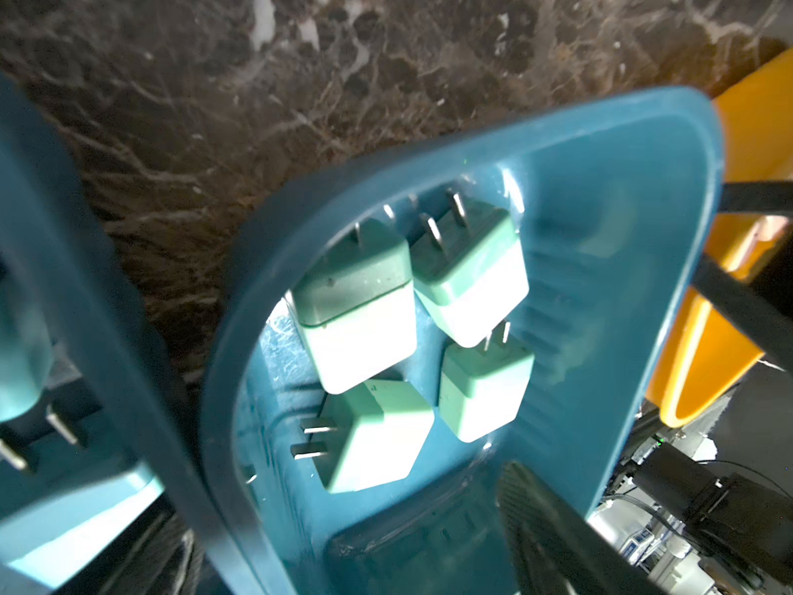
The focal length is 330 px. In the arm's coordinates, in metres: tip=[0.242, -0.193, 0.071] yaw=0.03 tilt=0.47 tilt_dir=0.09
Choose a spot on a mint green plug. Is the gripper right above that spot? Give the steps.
Mint green plug: pixel (371, 426)
Where the gripper would land: (297, 371)
Error right in the image ≈ 0.022 m
Error up in the image ≈ -0.016 m
Image right, in the arm's axes = (cos(yaw), sin(yaw)) = (cos(0.03), sin(0.03)) = (1.000, 0.030)
Image up, in the arm's axes = (-sin(yaw), cos(yaw)) = (-0.030, 1.000)
Move = error right × image right + error up × image up = 0.022 × (1.000, 0.030) + (-0.016) × (-0.030, 1.000) = (0.022, -0.015) m
Target = tip + move = (0.242, -0.193) + (0.022, -0.015) = (0.264, -0.208) m
Distance to move = √(0.022² + (-0.015)²) = 0.027 m
Lined up (within 0.02 m)? 0.027 ≥ 0.02, so no
